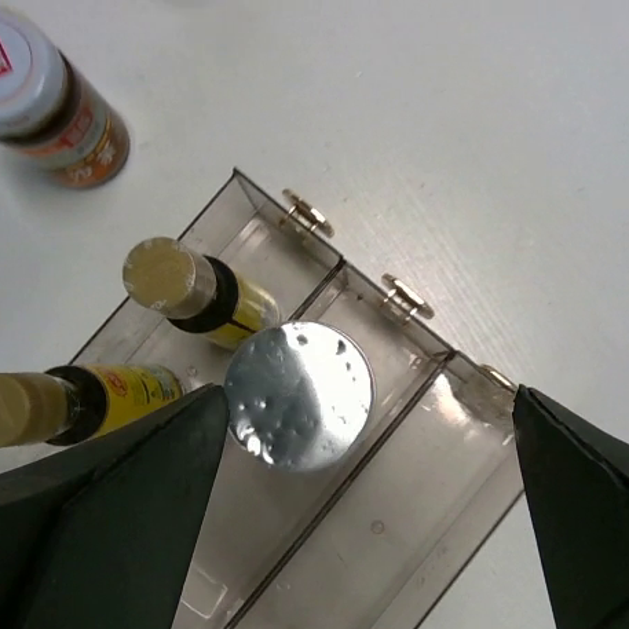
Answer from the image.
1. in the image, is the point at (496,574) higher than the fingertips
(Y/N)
N
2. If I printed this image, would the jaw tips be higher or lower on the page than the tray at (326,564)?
higher
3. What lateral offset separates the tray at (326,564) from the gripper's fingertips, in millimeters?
left 36
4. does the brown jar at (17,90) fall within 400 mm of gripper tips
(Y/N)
Y
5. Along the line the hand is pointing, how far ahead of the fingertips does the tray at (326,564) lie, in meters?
0.023
